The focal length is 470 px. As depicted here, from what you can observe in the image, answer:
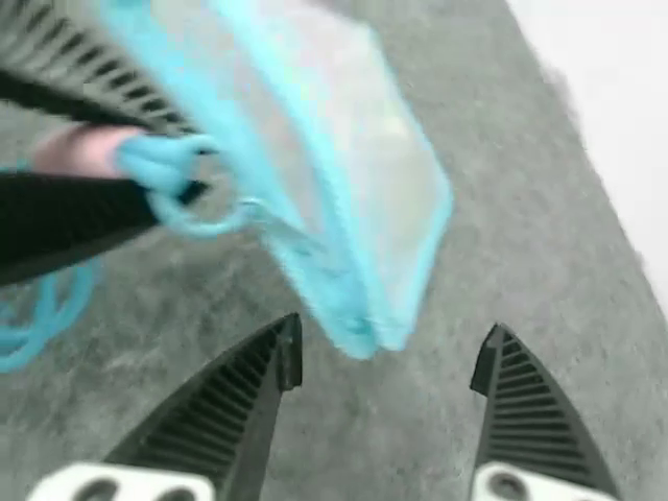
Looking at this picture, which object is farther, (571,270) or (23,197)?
(571,270)

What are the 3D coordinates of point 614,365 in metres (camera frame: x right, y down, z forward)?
(0.196, 0.083, 0.342)

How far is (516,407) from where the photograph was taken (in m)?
0.094

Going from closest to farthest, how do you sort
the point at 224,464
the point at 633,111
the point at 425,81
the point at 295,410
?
the point at 224,464 < the point at 295,410 < the point at 425,81 < the point at 633,111

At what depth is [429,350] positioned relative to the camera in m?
0.269

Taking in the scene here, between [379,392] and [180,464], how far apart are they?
183 millimetres

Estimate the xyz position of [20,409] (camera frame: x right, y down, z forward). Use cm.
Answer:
(-12.7, 6.2, 18.4)

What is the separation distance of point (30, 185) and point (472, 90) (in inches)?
13.17

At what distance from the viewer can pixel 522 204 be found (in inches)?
13.52

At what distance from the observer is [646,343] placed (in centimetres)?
36.7

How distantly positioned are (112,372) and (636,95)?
1.418ft

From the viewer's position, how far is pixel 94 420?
0.636 ft

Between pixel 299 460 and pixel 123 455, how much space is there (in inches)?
6.47

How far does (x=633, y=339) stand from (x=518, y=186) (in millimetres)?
148

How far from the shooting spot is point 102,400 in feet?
0.645

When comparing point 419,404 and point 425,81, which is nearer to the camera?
point 419,404

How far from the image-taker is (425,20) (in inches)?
14.00

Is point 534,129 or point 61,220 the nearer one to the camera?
point 61,220

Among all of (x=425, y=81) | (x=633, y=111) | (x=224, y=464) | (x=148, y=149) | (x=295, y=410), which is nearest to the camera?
(x=224, y=464)

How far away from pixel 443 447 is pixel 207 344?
0.458 ft

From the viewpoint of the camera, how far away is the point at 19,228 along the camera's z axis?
80mm

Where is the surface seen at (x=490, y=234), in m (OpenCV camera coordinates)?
(0.100, -0.011, 0.320)

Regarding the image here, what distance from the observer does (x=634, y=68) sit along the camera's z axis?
39.1cm
